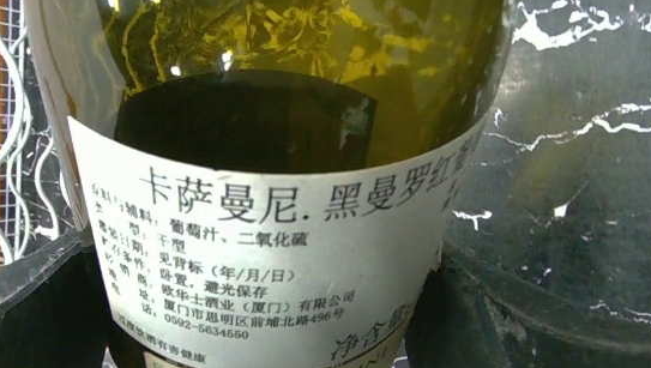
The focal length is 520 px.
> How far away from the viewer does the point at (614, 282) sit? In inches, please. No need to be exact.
8 in from the camera.
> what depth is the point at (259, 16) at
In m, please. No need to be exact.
Close to 0.06 m.
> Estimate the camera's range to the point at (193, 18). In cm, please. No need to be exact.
Estimated at 6 cm.
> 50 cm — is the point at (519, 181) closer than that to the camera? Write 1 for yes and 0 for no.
1
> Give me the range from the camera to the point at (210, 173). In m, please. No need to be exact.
Roughly 0.06 m.
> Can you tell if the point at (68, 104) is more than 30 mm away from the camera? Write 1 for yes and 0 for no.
1
